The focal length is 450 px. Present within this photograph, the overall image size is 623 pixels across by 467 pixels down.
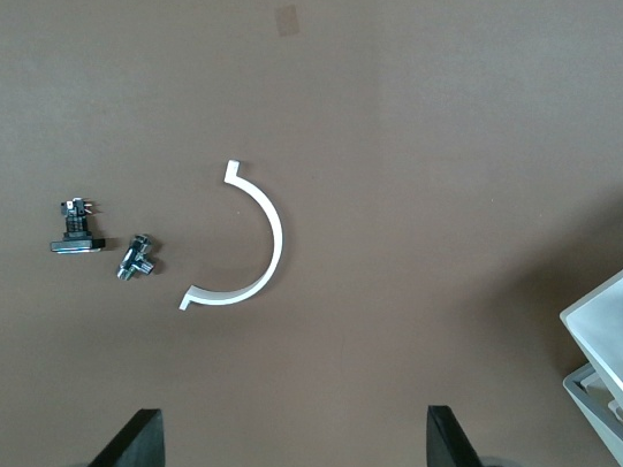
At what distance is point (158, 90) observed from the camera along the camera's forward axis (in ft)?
1.71

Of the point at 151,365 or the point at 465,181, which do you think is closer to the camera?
the point at 465,181

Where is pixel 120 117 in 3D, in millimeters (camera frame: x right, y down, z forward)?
(-222, -134, 529)

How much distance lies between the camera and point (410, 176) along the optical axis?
52.9 centimetres

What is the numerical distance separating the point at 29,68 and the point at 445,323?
58.1 centimetres

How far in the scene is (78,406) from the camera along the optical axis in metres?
0.61

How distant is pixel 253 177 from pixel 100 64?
213mm

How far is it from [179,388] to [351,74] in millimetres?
456

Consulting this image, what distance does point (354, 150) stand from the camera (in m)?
0.53

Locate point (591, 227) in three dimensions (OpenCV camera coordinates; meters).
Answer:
(0.342, -0.008, 0.530)

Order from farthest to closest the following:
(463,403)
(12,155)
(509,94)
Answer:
(463,403)
(12,155)
(509,94)

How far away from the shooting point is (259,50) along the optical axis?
0.51 m

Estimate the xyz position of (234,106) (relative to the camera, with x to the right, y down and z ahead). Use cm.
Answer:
(-8.8, -14.6, 52.2)

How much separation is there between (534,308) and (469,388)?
0.14 meters

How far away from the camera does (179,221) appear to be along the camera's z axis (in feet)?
1.81

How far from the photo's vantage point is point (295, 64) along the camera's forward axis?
0.51 metres

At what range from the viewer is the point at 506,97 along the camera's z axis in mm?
506

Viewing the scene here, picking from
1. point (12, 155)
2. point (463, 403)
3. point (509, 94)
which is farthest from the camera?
point (463, 403)

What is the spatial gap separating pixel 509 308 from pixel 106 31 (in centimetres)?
58.1

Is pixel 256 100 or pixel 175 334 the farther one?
pixel 175 334

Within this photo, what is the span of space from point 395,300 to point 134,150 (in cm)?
36.6

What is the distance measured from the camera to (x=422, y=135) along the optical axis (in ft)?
1.70

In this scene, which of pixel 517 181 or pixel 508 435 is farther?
pixel 508 435
